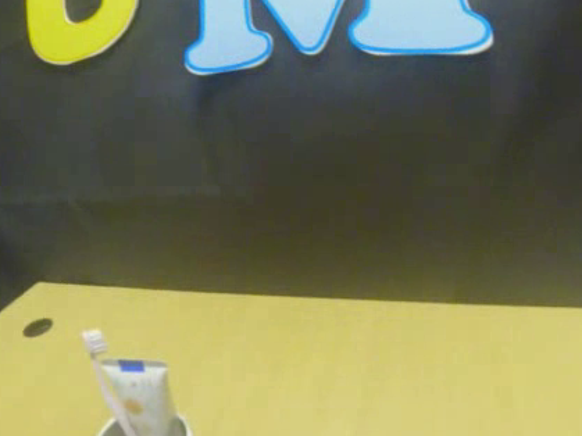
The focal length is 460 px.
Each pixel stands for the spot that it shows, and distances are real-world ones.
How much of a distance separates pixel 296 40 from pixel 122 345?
1.641 feet

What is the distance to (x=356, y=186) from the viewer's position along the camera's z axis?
553 millimetres

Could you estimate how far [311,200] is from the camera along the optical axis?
0.581 meters

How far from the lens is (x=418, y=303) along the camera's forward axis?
0.586m

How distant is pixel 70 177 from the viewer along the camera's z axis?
0.689m

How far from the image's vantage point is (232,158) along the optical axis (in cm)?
59.3

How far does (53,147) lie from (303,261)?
1.572ft

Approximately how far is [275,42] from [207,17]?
107 mm

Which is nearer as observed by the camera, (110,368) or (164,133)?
(110,368)

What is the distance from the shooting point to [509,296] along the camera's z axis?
0.543 metres

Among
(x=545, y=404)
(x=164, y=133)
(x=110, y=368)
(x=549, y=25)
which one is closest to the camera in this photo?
(x=110, y=368)

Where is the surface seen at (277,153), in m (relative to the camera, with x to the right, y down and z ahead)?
(-0.018, -0.095, 0.570)

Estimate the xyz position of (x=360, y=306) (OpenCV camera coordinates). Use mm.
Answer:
(96, 136, 596)

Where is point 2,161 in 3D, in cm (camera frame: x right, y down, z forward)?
(-55.7, -15.2, 73.4)

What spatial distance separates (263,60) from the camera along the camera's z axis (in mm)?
525

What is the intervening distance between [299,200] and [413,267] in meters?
0.181

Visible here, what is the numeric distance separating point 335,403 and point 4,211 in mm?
761

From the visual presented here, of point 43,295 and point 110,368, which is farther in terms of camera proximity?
point 43,295

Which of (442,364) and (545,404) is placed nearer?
(545,404)

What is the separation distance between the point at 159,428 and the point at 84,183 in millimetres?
538

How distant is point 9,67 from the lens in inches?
26.14

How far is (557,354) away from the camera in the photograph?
0.433 m

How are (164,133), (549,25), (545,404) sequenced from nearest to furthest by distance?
(545,404) < (549,25) < (164,133)
